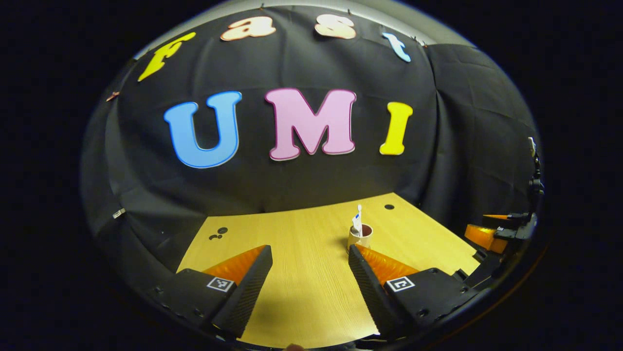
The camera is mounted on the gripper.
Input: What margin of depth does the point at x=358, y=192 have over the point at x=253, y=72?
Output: 40.1 centimetres more distance.
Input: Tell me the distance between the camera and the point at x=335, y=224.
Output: Approximately 67.0 centimetres.
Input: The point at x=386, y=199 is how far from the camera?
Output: Looks like 84.7 centimetres.
